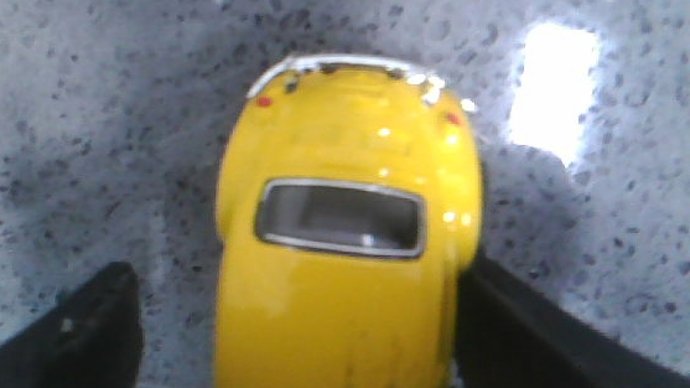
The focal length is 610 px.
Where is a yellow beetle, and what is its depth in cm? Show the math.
Position in the image: (349, 190)
Edge pixels: (222, 264), (456, 277)
Size in pixels = √((456 − 222)² + (277 − 264)²) = 234 px
Actual size ≈ 3.3 cm
Distance = focal length × actual size / size in pixels = 610 × 3.3 / 234 = 8.6 cm
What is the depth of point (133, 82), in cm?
12.0
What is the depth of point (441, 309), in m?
0.085
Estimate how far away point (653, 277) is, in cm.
11.3
